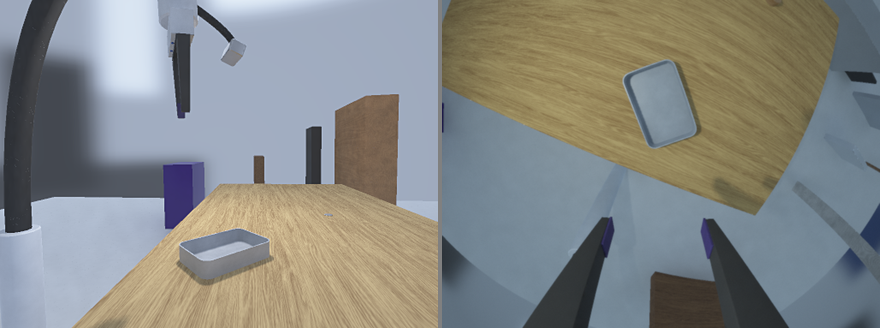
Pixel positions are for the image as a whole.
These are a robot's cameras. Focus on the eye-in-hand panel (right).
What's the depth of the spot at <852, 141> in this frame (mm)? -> approx. 1183 mm
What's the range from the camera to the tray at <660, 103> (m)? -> approx. 0.360 m
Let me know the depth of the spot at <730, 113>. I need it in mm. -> approx. 371 mm
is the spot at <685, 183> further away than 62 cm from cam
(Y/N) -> N
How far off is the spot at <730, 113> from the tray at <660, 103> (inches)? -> approx. 6.1 in
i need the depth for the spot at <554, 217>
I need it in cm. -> approx. 143.7 cm
